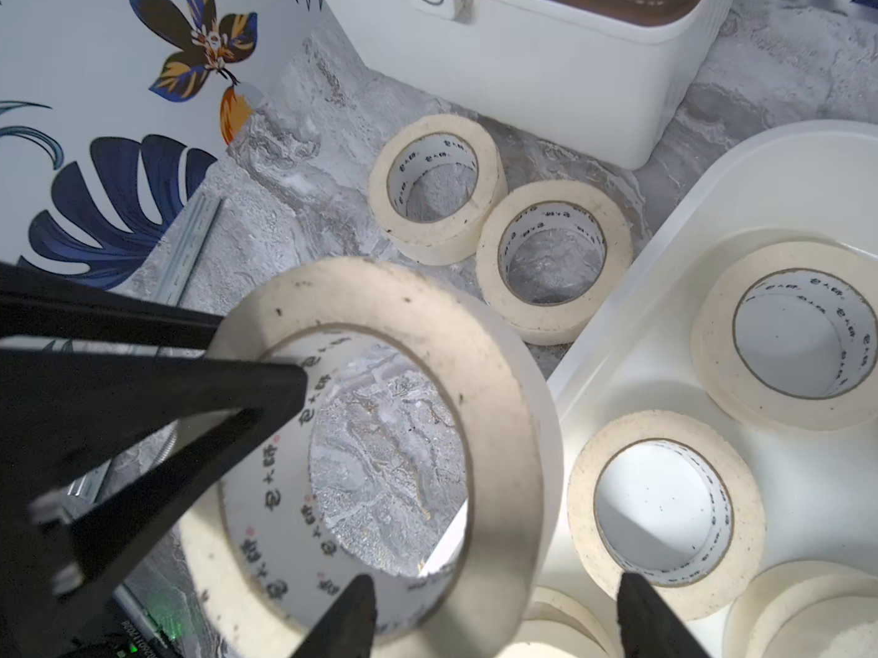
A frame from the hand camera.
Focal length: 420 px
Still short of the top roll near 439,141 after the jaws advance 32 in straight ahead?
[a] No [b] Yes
a

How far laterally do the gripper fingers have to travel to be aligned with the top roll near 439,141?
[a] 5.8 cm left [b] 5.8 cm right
a

